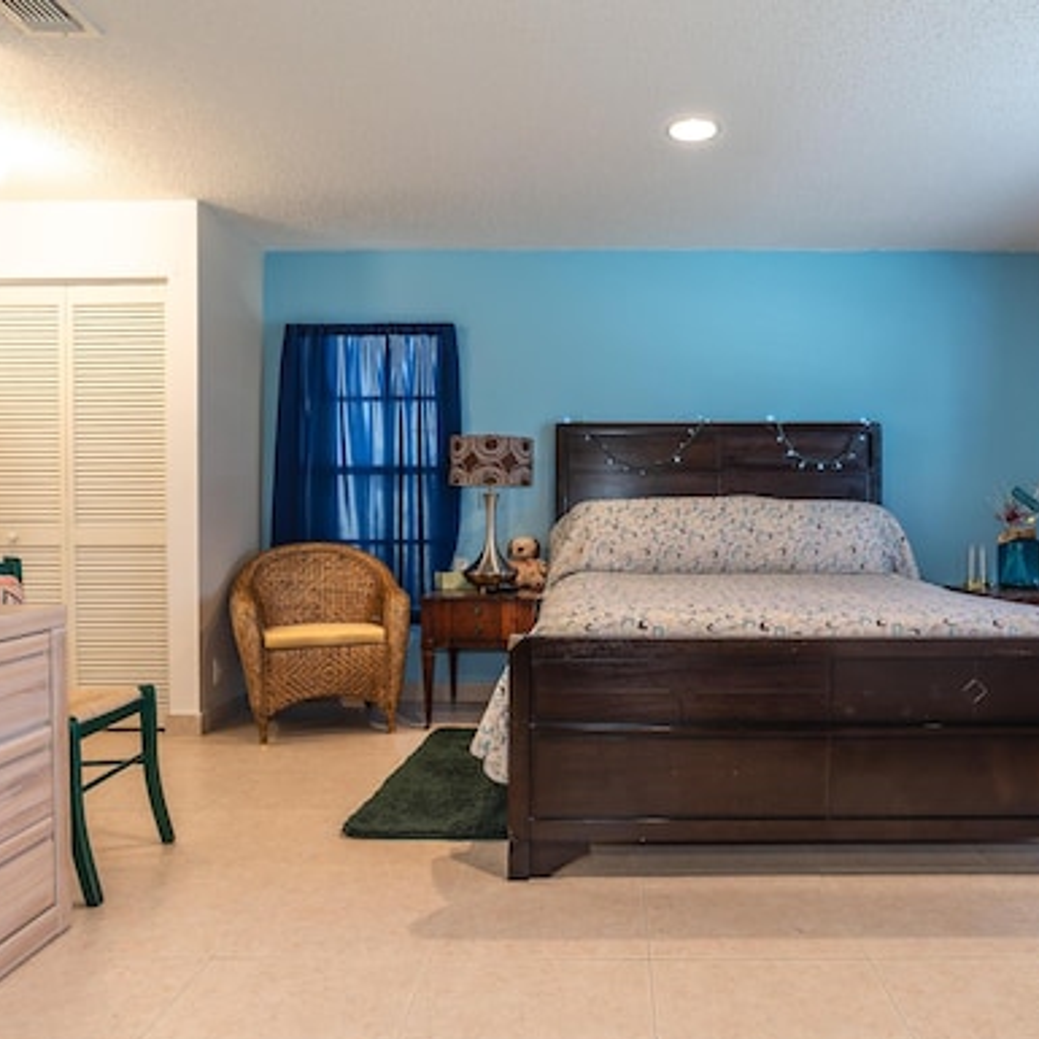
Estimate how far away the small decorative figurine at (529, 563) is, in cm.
472.7
